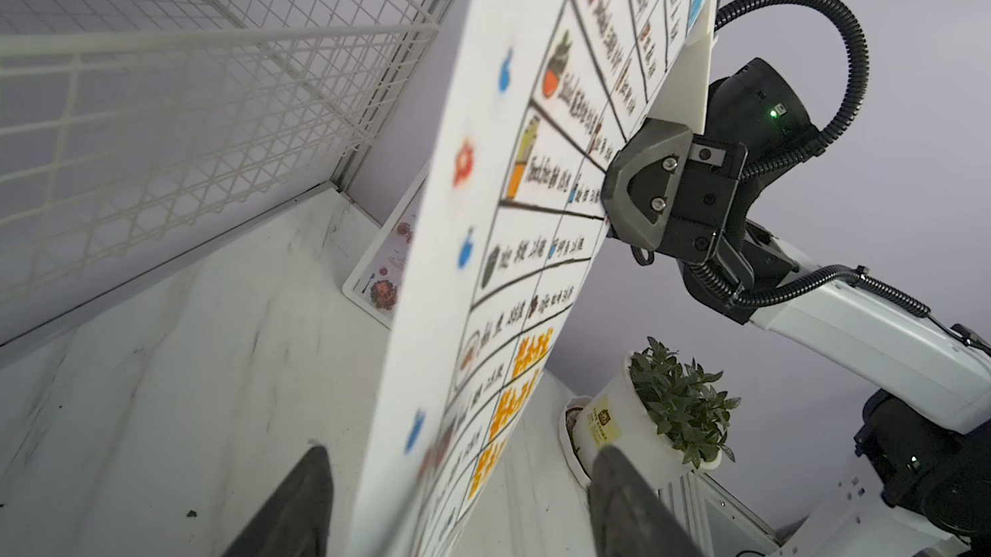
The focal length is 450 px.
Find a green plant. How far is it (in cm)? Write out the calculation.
Pixel: (689, 410)
Edge pixels: (657, 431), (720, 371)
Size in pixels = sqrt((720 - 657)**2 + (431 - 371)**2) = 87 px
Physical size ~ 11.8 cm
Distance from the camera = focal length * physical size / size in pixels = 450 * 11.8 / 87 = 61.0 cm
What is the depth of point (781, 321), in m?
0.340
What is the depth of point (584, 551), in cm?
55.9
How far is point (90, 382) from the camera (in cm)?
38.5
